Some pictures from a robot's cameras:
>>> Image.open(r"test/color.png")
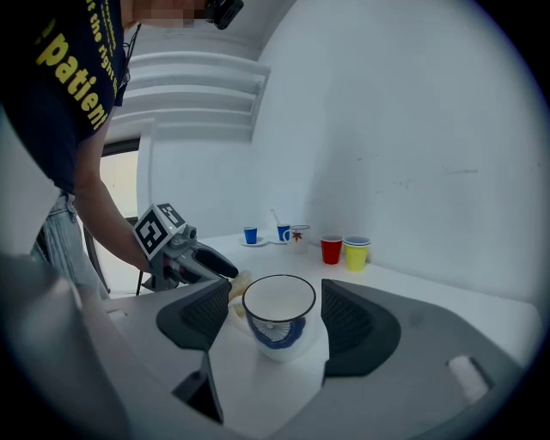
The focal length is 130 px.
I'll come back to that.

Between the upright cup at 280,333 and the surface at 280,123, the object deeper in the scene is the surface at 280,123.
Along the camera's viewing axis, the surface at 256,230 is 62.2 centimetres out.
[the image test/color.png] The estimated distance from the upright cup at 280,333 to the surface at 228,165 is 126.3 centimetres.
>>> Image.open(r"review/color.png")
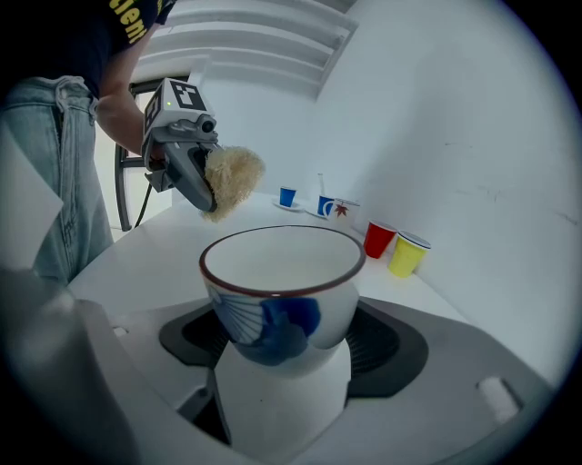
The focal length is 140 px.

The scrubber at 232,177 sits 12.8 centimetres from the camera.
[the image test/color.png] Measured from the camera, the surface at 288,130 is 62.6 centimetres away.
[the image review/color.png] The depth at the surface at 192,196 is 13.3 centimetres.
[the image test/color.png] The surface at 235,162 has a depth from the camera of 115.1 centimetres.
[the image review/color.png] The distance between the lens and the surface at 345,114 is 53.9 centimetres.
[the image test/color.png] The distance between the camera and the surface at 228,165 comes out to 112.4 centimetres.
